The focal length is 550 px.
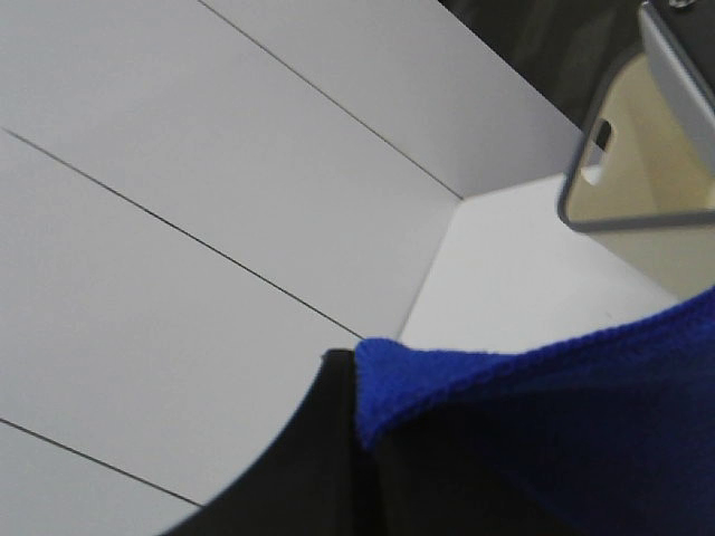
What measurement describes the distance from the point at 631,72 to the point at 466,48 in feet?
2.08

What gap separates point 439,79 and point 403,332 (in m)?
0.57

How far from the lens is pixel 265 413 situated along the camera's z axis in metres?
1.03

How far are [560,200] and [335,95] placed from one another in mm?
581

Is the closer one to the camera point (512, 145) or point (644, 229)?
point (644, 229)

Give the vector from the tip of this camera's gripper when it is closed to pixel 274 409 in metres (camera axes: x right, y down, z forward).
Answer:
(-0.153, 0.280, 0.919)

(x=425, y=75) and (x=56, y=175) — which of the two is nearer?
(x=56, y=175)

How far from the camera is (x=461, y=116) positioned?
126.9cm

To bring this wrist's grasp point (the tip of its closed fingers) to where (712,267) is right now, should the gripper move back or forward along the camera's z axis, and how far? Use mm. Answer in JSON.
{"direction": "forward", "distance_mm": 443}

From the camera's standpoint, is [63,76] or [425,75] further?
[425,75]

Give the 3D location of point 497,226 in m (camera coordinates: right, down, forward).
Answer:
(0.291, -0.036, 1.130)

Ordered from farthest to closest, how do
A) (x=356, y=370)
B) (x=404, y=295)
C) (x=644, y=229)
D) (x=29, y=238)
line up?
1. (x=404, y=295)
2. (x=29, y=238)
3. (x=644, y=229)
4. (x=356, y=370)

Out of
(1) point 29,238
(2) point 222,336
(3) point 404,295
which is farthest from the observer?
(3) point 404,295

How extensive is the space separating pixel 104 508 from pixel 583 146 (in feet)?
2.96

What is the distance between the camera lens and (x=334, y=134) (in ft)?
3.69

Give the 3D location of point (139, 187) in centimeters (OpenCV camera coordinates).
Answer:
(-36.8, -9.6, 94.4)

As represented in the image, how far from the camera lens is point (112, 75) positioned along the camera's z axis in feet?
3.05

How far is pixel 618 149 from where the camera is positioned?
718 mm

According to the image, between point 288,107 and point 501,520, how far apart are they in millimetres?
1068

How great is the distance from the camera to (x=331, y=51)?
111.5cm

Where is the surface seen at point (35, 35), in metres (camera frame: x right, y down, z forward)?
(-0.504, -0.329, 0.876)

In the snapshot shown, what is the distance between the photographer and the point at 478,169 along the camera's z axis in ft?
4.22

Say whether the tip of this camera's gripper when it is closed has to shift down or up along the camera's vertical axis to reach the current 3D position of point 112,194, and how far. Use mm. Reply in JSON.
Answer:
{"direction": "up", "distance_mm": 113}

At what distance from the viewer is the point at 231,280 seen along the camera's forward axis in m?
1.02

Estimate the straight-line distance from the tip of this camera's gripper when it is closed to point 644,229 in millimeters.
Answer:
514

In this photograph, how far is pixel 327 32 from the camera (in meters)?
1.11

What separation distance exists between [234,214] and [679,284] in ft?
2.35
